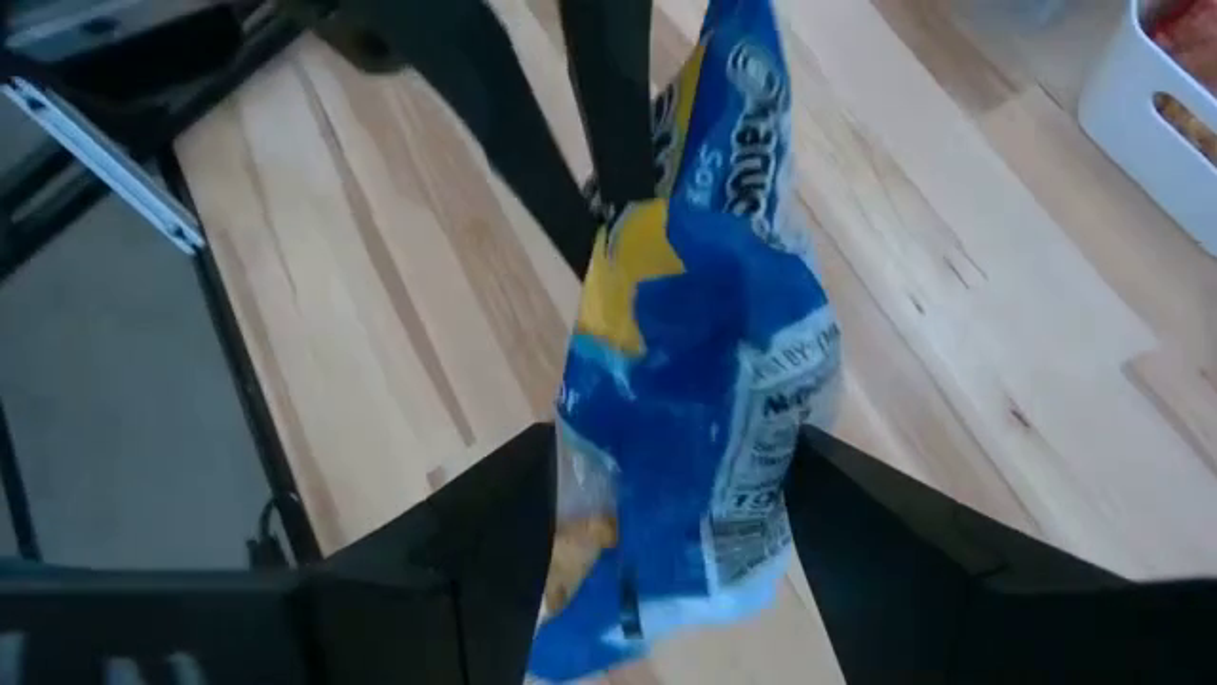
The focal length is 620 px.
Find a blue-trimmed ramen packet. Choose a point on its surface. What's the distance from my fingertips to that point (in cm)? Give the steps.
Where the fingertips would meet: pixel (675, 449), depth ≈ 10.9 cm
Blue-trimmed ramen packet: pixel (704, 358), depth ≈ 9.4 cm
Forward = object depth − fingertip depth = 9.4 − 10.9 = -1.5 cm
Right of the fingertips ≈ 0.3 cm
Down from the fingertips ≈ -1.6 cm
Distance = √(forward² + right² + down²) = √((-1.5)² + 0.3² + (-1.6)²) = 2.2 cm
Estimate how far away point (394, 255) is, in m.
0.44
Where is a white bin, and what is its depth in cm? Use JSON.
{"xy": [1138, 73], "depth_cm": 27.0}
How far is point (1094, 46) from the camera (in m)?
0.33
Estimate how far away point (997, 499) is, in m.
0.31
